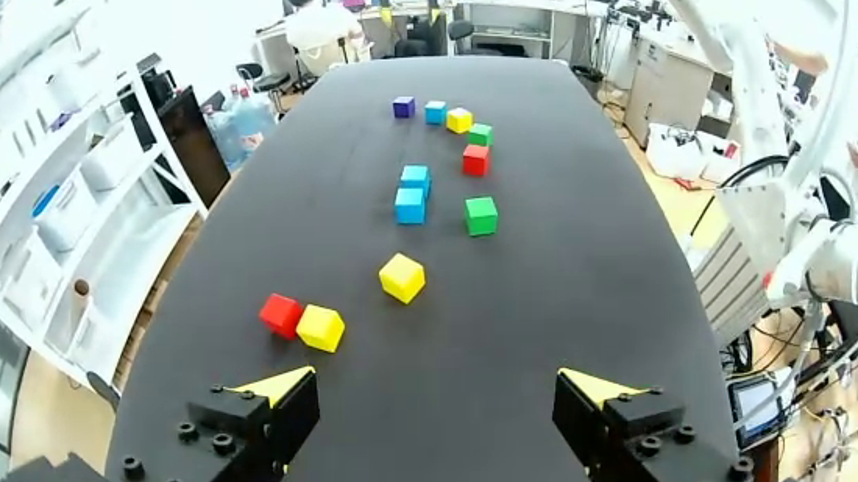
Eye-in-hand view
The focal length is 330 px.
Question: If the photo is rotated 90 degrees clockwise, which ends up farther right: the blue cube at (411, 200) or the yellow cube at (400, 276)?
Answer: the blue cube

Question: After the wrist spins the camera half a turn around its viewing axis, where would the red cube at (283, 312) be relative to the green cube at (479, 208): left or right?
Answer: right

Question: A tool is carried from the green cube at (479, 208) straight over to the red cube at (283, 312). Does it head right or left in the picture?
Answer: left

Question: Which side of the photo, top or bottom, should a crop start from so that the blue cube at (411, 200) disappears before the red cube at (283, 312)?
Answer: top

